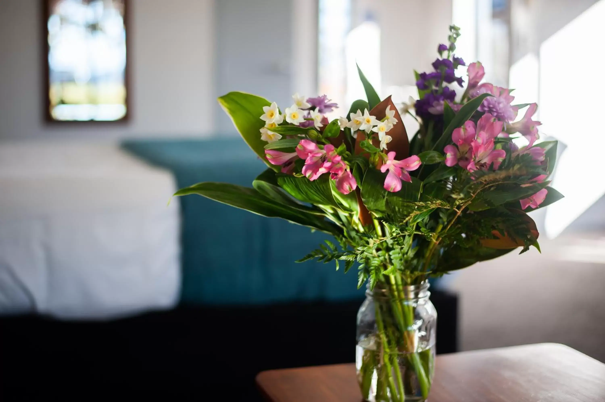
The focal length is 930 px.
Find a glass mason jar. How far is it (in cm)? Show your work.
Position in the image: (396, 343)
Edge pixels: (392, 401), (400, 285)
Apparent size = sqrt((400 - 392)^2 + (401 - 285)^2) = 116 px
True size: about 16.3 cm
Distance from the camera = focal length * true size / apparent size = 930 * 16.3 / 116 = 130.7 cm
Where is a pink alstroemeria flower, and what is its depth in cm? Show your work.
Position in the image: (475, 145)
Edge pixels: (448, 165), (503, 124)
Apparent size = sqrt((503 - 448)^2 + (165 - 124)^2) = 69 px
True size: about 8.9 cm
Distance from the camera = focal length * true size / apparent size = 930 * 8.9 / 69 = 120.0 cm
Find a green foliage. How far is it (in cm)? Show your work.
Position in the image: (258, 204)
Edge pixels: (180, 189), (340, 229)
Apparent size = sqrt((340 - 180)^2 + (229 - 189)^2) = 165 px
True size: about 23.8 cm
Distance from the camera = focal length * true size / apparent size = 930 * 23.8 / 165 = 134.1 cm
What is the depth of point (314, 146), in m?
1.163
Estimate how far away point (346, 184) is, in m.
1.171
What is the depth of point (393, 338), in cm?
128.9
